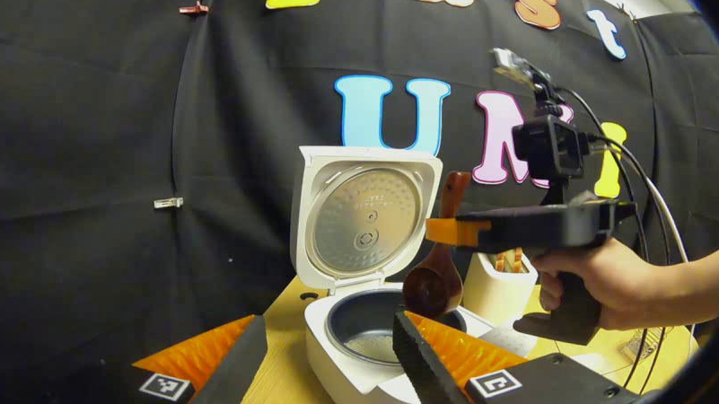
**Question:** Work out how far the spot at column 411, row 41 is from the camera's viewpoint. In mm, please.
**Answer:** 714 millimetres

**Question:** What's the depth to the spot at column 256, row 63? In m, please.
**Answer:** 0.732 metres

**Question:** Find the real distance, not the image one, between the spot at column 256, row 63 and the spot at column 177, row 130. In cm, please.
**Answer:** 34.4 centimetres

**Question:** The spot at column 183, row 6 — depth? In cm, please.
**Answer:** 59.9 centimetres

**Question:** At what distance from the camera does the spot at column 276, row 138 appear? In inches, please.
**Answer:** 30.8 inches

